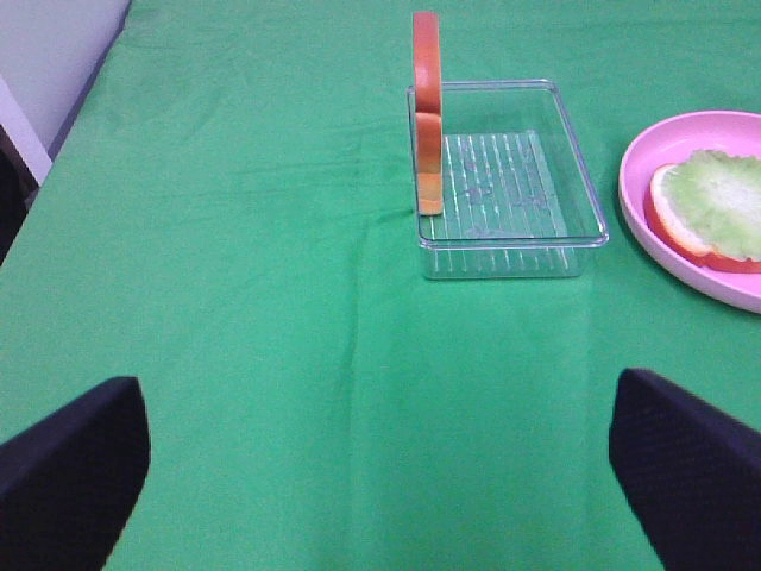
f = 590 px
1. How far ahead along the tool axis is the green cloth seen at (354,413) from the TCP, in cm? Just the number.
22.0
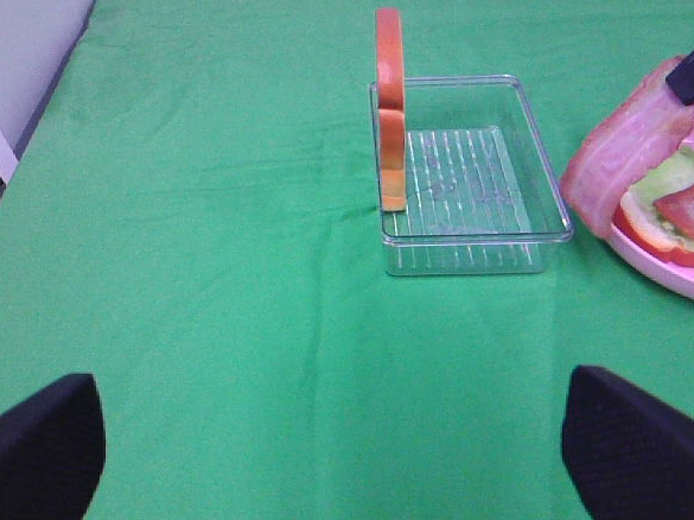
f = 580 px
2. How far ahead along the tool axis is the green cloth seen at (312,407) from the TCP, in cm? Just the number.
22.1
